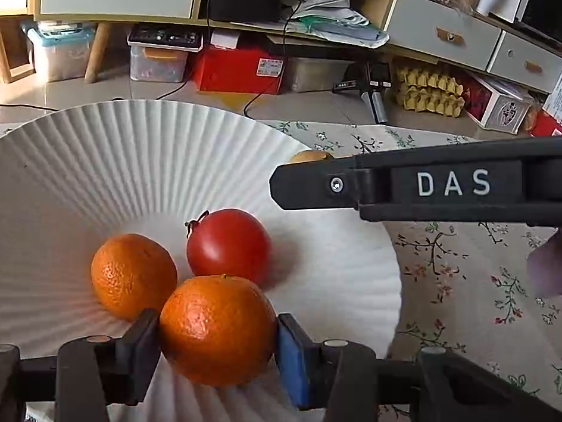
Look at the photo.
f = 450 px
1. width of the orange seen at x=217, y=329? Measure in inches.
1.4 in
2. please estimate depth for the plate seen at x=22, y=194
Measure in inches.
7.9 in
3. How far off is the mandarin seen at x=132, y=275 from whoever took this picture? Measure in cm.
17.1 cm
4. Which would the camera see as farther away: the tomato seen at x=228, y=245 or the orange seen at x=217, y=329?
the tomato
